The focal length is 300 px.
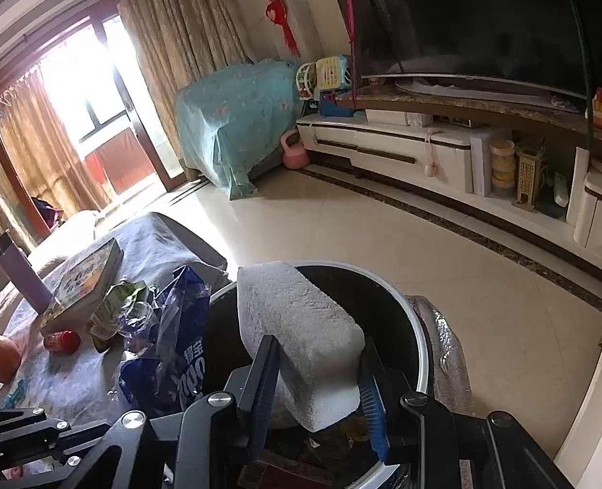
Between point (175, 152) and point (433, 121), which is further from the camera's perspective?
point (175, 152)

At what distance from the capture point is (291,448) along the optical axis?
0.20 m

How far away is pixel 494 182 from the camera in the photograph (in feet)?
2.59

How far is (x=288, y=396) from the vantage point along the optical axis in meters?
0.12

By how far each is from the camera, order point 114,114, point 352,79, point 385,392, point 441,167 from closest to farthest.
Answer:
point 385,392
point 441,167
point 352,79
point 114,114

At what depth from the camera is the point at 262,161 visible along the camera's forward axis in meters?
1.71

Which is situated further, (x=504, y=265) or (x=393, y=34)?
(x=393, y=34)

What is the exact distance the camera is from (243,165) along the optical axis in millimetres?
1640

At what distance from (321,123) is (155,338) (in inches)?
56.21

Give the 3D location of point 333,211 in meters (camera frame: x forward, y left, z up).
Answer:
(1.250, -0.138, 0.139)

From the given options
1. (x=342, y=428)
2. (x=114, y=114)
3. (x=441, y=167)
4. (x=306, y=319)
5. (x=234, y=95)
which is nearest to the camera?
(x=306, y=319)

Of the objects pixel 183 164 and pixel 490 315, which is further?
pixel 183 164

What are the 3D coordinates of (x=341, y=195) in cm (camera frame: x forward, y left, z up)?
(134.4, -18.3, 22.6)

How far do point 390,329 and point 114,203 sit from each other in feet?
11.59

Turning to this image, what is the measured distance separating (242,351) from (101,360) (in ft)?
0.53

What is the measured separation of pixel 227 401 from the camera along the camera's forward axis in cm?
7.2

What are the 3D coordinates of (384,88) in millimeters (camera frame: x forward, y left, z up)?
(1109, -349, 680)

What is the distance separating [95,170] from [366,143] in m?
3.10

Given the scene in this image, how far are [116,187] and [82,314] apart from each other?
3.35 meters

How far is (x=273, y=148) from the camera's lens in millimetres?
1683

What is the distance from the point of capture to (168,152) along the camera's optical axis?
7.349 feet

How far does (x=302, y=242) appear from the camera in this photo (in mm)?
1148

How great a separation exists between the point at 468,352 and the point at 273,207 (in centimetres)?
113.3
